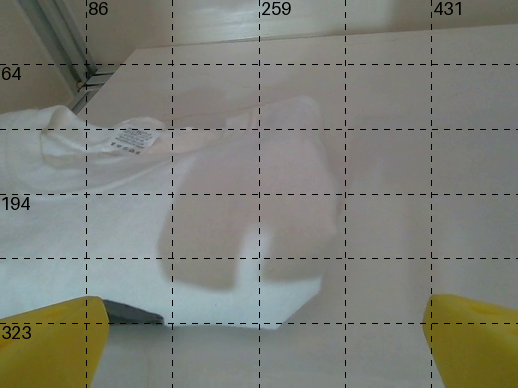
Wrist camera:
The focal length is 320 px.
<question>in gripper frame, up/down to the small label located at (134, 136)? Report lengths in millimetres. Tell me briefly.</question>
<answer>Roughly 10 millimetres up.</answer>
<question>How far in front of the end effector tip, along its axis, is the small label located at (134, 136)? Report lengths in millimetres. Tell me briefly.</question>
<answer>156 millimetres or so.</answer>
